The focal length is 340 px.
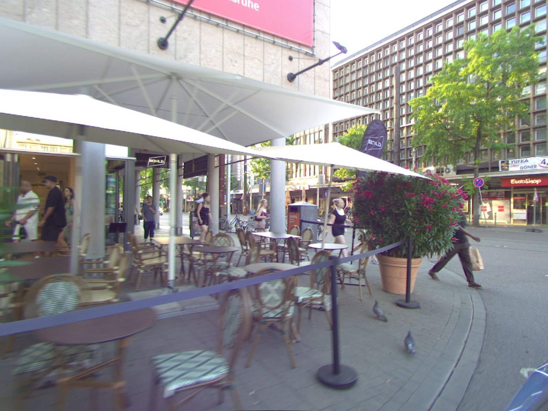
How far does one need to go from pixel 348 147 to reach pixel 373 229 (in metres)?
1.73

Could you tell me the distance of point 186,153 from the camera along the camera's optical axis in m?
17.2

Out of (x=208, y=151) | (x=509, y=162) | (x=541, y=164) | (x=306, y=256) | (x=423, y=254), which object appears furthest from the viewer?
(x=509, y=162)

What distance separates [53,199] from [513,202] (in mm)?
29265

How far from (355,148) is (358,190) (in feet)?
4.67

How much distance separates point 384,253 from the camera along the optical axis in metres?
6.09

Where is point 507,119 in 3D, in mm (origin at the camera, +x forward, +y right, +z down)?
(22570, 15494, -5477)

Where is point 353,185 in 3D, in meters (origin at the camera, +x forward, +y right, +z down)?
(5.99, 1.40, -0.34)

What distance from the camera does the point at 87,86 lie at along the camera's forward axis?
2847 mm

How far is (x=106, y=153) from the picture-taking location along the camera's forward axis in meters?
14.2

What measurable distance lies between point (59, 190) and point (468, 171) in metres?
27.0

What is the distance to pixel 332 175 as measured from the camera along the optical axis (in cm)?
469

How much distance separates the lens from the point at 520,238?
15.6m

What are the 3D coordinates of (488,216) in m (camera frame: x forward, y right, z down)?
(22.07, 13.88, 0.67)

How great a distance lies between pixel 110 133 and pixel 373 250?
5.03m

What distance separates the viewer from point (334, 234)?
839cm

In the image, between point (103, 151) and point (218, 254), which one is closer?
point (218, 254)

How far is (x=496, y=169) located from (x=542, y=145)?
3.38m

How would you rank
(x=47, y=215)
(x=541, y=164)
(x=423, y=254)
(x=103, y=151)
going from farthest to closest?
1. (x=541, y=164)
2. (x=103, y=151)
3. (x=47, y=215)
4. (x=423, y=254)

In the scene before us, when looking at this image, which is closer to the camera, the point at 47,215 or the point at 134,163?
the point at 47,215

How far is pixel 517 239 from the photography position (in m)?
15.4

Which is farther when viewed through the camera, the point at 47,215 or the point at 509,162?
the point at 509,162

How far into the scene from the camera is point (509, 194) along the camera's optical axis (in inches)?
1247
